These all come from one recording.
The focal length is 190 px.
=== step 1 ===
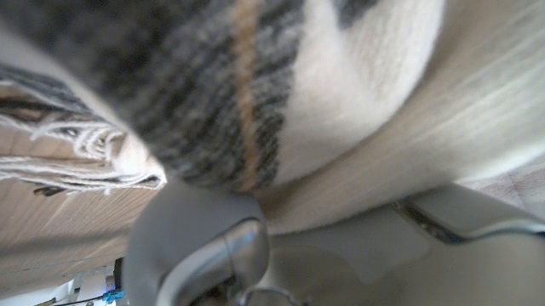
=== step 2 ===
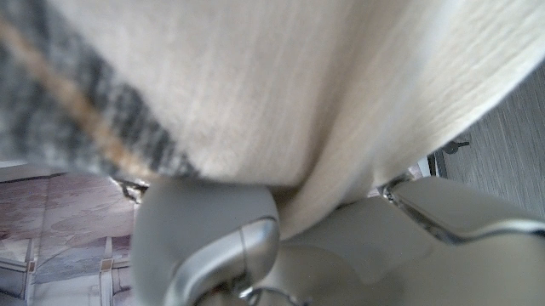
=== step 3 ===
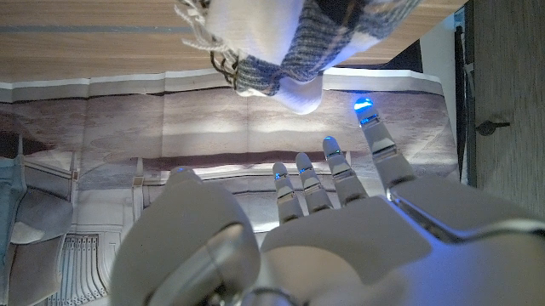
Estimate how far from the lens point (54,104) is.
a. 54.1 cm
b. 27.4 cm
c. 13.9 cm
a. 54.1 cm

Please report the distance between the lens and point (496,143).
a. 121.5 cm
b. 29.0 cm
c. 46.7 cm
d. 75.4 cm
a. 121.5 cm

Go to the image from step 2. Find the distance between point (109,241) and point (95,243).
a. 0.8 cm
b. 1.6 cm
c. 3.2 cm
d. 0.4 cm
c. 3.2 cm

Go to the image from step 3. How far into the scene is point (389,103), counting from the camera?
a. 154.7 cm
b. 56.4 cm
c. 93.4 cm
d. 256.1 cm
b. 56.4 cm

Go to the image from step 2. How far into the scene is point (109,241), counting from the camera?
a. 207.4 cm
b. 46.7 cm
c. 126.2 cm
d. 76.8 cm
b. 46.7 cm

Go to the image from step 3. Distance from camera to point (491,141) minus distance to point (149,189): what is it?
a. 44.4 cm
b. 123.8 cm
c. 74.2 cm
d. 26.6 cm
c. 74.2 cm

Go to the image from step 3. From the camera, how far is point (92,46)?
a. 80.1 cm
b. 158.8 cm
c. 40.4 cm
c. 40.4 cm

